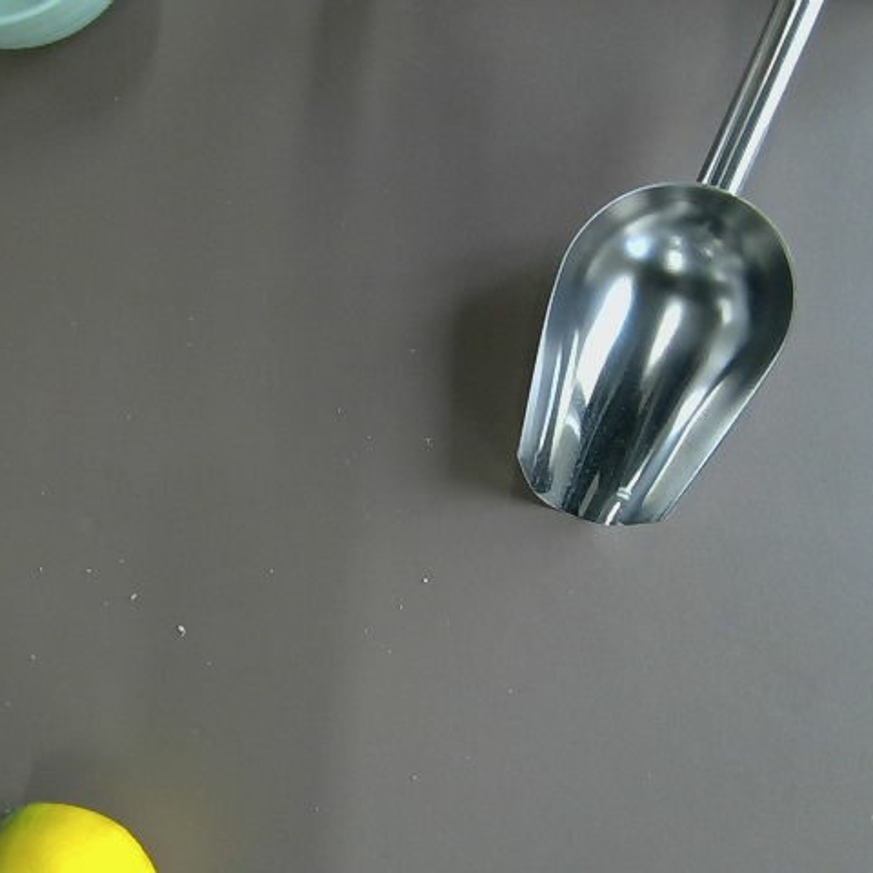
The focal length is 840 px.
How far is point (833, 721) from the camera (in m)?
0.367
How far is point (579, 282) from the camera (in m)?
0.356
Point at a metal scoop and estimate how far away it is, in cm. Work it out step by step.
Pixel: (672, 301)
Opposite edges: (602, 211), (792, 306)
Size in the image = sqrt((792 - 602)^2 + (306 - 211)^2) = 212 px
Physical size ≈ 8.6 cm
Distance = focal length * physical size / size in the image = 840 * 8.6 / 212 = 34.1 cm
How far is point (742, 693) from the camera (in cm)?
36.9
